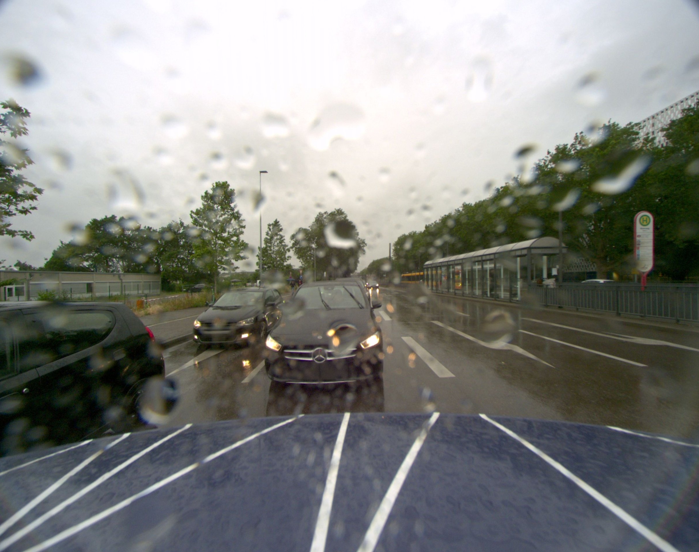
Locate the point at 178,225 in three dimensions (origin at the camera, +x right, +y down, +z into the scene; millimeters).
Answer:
(-37509, -10942, 57923)

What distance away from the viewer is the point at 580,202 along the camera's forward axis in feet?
91.0

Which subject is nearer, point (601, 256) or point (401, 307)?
point (401, 307)

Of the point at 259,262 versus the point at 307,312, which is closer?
the point at 307,312

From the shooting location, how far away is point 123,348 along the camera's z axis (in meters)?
2.74

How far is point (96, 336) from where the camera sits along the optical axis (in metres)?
2.55

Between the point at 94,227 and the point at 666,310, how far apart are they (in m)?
77.8

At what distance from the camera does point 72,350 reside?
102 inches

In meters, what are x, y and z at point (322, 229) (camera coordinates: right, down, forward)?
(-5.65, -9.82, 55.57)

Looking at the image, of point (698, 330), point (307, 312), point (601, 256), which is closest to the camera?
point (307, 312)

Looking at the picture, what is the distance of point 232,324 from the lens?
241 inches

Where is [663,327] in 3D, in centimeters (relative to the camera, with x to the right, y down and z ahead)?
(825, 136, 696)

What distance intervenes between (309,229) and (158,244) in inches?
1273

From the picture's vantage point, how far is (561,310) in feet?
34.0

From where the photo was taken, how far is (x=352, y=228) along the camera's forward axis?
204 ft

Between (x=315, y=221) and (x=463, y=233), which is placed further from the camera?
(x=315, y=221)

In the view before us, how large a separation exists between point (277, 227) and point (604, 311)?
28.2m

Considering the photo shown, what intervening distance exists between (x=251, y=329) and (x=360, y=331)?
3.61 metres

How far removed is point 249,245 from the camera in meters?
20.4

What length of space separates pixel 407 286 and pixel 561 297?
26.0 m

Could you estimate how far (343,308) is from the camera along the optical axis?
5.43 m

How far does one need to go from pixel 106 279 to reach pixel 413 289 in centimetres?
4849

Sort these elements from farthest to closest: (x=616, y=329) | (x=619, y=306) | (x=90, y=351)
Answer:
(x=619, y=306) → (x=616, y=329) → (x=90, y=351)
